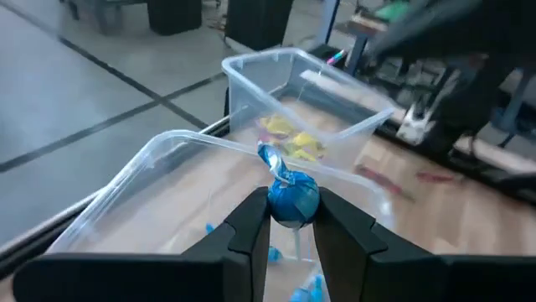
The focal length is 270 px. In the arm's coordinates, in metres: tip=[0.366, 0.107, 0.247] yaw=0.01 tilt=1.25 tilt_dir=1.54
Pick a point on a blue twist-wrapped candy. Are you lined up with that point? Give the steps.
Blue twist-wrapped candy: pixel (292, 200)
Where the gripper would land, going straight down: (295, 200)
Error right in the picture ≈ -0.005 m
Error up in the picture ≈ -0.012 m
Picture right, in the arm's axes = (cos(yaw), sin(yaw)) = (cos(0.01), sin(0.01)) = (1.000, 0.010)
Picture up, in the arm's axes = (-sin(yaw), cos(yaw)) = (-0.010, 1.000)
Move = error right · picture right + error up · picture up = -0.005 · (1.000, 0.010) + (-0.012) · (-0.010, 1.000) = (-0.005, -0.012) m
Goal = tip + move = (0.366, 0.107) + (-0.005, -0.012) = (0.361, 0.095) m
Distance to move = √((-0.005)² + (-0.012)²) = 0.013 m
Lined up (within 0.02 m)? 0.013 < 0.02, so yes
